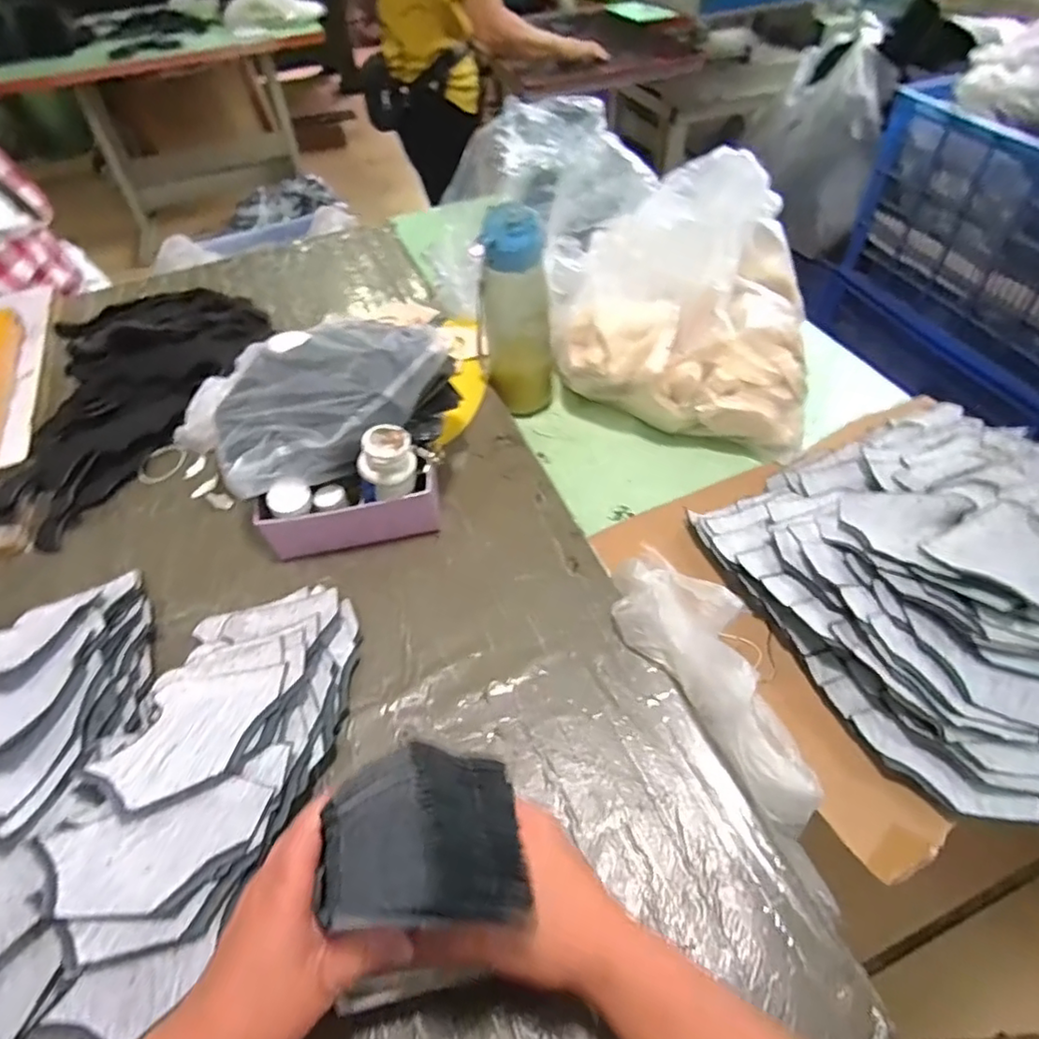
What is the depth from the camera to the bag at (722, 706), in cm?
49.1
